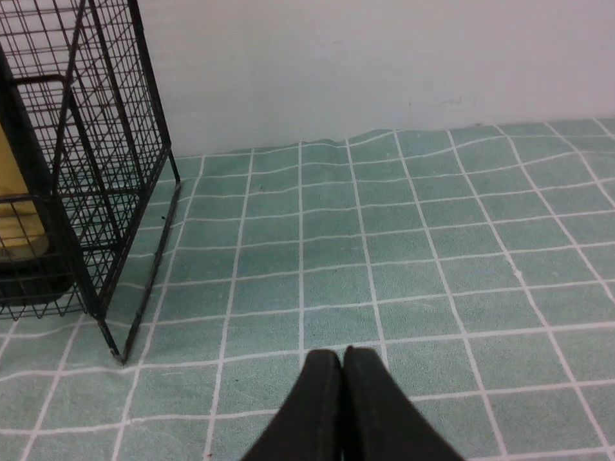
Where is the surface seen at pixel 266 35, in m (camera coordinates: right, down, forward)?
(-0.038, -0.180, 0.546)

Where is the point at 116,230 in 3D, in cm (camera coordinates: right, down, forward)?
(-12.7, 0.0, 39.2)

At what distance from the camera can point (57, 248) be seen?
1.138 feet

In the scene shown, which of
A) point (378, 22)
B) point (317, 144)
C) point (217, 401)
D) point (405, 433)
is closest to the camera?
point (405, 433)

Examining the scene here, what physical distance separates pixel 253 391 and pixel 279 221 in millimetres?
181

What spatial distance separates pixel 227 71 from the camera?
56.5cm

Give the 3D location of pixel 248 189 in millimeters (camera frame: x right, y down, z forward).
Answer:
(-54, -37, 536)

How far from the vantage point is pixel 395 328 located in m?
0.360

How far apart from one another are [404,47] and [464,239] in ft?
0.714

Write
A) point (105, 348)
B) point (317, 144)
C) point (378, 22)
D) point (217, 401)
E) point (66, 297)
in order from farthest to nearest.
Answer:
point (317, 144) → point (378, 22) → point (66, 297) → point (105, 348) → point (217, 401)

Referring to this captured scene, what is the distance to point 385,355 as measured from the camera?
34.2 cm

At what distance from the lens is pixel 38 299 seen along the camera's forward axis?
1.185ft

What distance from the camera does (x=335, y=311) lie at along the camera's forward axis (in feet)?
1.246

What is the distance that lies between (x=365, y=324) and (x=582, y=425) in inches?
5.23

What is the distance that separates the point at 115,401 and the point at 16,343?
0.326 feet

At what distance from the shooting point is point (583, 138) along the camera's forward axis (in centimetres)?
54.6

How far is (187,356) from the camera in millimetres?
360

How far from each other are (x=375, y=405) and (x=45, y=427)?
295 mm

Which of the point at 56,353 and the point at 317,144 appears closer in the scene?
the point at 56,353

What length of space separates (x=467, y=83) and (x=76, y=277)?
41.2 centimetres

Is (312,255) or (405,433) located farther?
(312,255)

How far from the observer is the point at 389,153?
566 mm

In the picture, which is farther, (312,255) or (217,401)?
(312,255)
